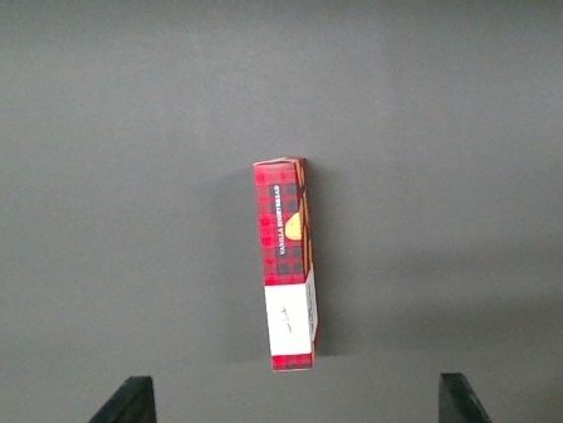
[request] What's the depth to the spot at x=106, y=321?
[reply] 0.600 m
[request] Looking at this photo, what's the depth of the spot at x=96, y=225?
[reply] 0.581 m
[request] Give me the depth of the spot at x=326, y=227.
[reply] 0.552 m
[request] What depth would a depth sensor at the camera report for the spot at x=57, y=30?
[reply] 0.553 m
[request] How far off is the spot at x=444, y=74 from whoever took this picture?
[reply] 0.513 m
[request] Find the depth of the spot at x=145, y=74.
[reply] 0.549 m
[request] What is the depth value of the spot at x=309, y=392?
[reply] 0.587 m
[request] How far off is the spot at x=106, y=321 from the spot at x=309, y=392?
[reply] 0.258 m
